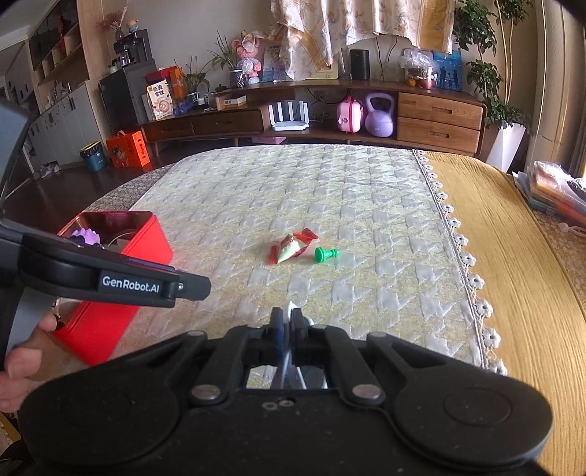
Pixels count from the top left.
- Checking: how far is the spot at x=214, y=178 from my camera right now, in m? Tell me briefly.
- The camera is separated from the spot at x=214, y=178 by 0.480 m.
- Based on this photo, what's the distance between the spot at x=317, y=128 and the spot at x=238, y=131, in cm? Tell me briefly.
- The 3D distance between the spot at x=317, y=128 and the spot at x=238, y=131 comes to 53.8 cm.
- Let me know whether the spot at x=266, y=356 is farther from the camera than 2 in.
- yes
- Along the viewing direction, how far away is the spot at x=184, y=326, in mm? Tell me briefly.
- Measured from the camera, the spot at x=184, y=326 is 244 mm away.
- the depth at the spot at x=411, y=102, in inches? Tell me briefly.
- From the viewpoint of this photo, the spot at x=411, y=102 is 48.0 in away.
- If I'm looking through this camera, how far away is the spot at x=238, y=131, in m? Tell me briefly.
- In camera coordinates, the spot at x=238, y=131 has a depth of 1.729 m.
